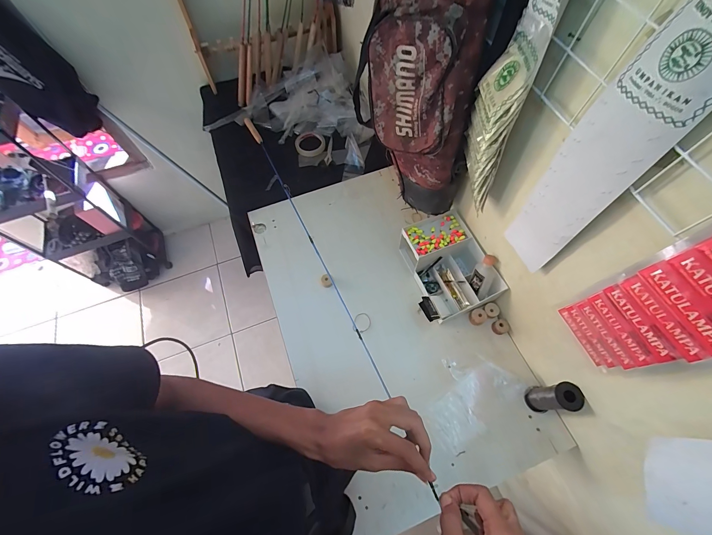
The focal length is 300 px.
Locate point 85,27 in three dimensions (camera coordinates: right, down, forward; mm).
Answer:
(-727, -644, 807)

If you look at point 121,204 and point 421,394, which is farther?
point 121,204

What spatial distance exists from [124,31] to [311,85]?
513 mm

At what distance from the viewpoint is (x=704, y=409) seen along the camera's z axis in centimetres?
35.9

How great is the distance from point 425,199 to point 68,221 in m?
1.413

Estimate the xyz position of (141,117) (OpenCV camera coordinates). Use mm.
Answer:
(-739, -516, 1034)

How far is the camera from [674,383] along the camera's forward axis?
38.3 cm

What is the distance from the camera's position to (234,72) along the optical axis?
1051 millimetres

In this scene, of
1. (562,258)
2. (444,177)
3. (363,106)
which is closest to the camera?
(562,258)

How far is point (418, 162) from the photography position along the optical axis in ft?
2.023

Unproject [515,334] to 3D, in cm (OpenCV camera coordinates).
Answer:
(36.1, 15.2, 68.0)

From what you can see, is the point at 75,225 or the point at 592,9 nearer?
the point at 592,9

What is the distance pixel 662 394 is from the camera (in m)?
0.400

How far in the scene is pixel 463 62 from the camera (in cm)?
43.4

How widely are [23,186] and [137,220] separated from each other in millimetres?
374

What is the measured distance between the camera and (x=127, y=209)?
132.4 cm

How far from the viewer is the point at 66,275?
5.146 ft

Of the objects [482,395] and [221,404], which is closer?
[221,404]

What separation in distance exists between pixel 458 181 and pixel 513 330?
0.358 m

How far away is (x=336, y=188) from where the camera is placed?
89.6cm

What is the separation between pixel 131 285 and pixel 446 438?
149.7 centimetres

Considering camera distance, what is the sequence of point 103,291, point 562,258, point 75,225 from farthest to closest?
point 103,291, point 75,225, point 562,258

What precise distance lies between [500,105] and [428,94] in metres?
0.122
